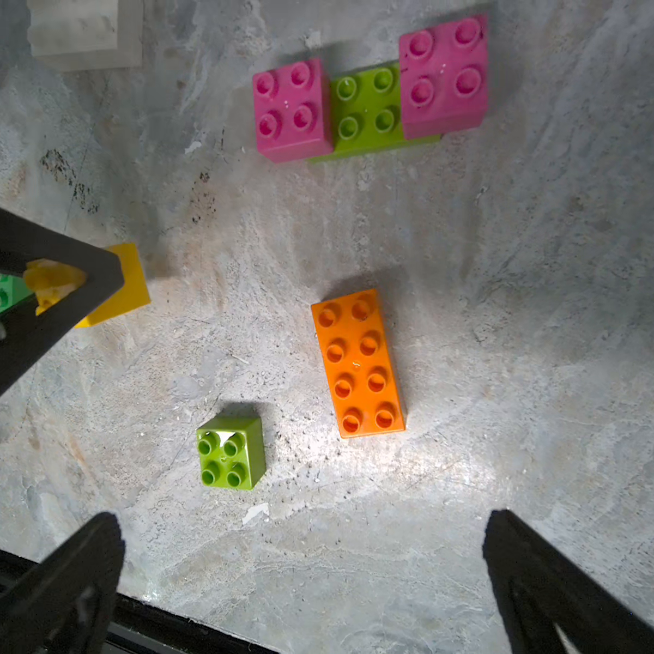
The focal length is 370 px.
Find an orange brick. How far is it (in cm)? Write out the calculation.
Position in the image: (357, 363)
Endpoints: (325, 373), (390, 359)
Apparent size = sqrt((390 - 325)**2 + (373 - 359)**2) = 66 px
Physical size ~ 3.2 cm
Depth = focal length * physical size / apparent size = 370 * 3.2 / 66 = 17.9 cm
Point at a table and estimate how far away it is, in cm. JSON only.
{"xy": [417, 464], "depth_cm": 19.3}
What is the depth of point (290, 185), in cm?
19.8
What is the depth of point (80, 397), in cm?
25.8
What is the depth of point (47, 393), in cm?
26.7
